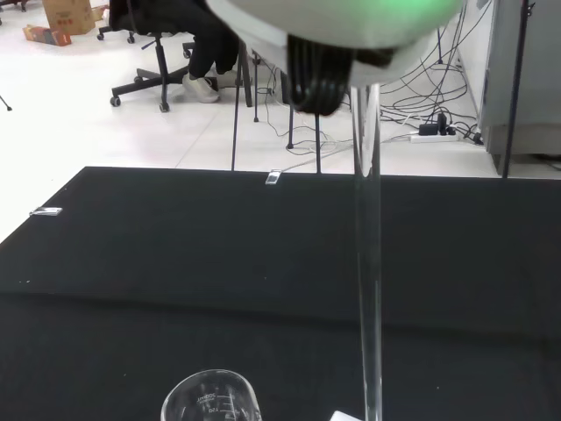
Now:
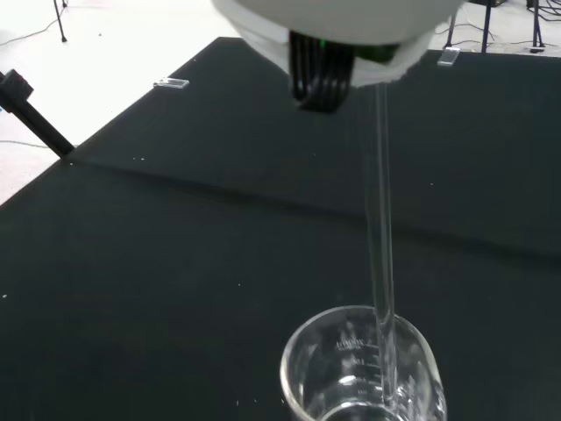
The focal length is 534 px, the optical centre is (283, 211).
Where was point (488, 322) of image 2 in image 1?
[305, 373]
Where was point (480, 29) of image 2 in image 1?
[314, 132]
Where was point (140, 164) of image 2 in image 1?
[26, 286]
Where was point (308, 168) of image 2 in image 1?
[172, 275]
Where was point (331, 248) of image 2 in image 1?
[194, 336]
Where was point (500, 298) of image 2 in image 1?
[312, 355]
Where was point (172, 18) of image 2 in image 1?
[25, 128]
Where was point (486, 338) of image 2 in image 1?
[303, 384]
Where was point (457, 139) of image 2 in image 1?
[282, 242]
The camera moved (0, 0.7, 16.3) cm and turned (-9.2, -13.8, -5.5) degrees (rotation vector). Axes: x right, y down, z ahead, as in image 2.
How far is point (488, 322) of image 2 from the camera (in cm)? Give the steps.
Match in image 1: (305, 373)
Lens distortion: small
Corrected for the turn = (305, 373) rotated by (9.2, 13.8, 5.5) degrees = (423, 294)
Parallax in x = 423 - 488 = -65 px
Pixels from centre = 423 - 283 = 140 px
Depth = (focal length * move right - pixels from centre * move ahead) / parallax = (534 * 0 - 140 * 16.3) / (-65) = (0 - 2282) / (-65) = -2282 / (-65) = 35.1 cm
